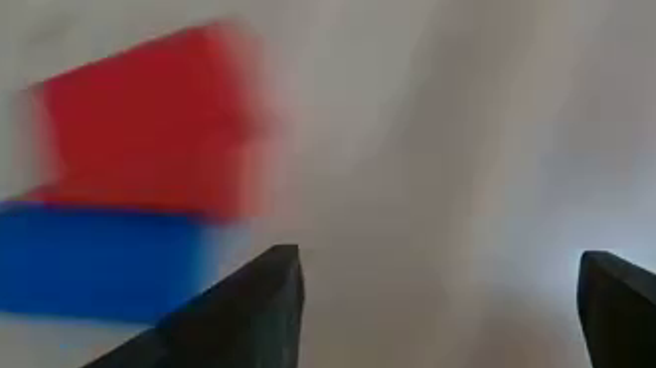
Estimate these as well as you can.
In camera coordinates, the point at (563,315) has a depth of 19.2 cm.
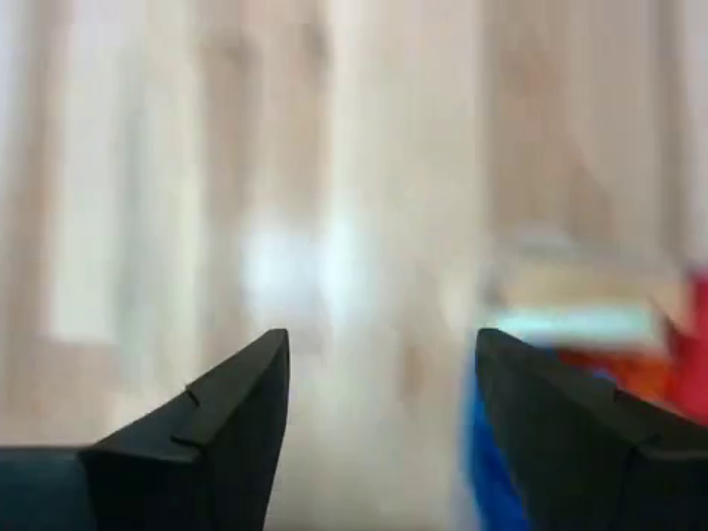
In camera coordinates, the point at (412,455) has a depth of 26.0 cm.
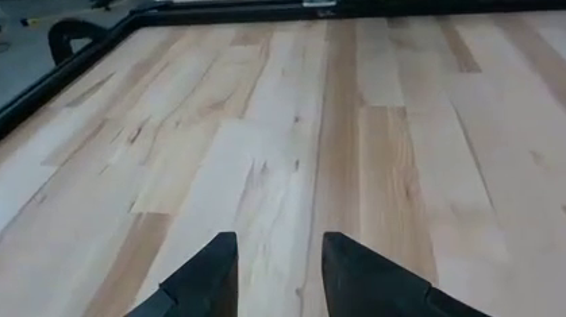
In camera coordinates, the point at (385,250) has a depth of 27.8 cm.
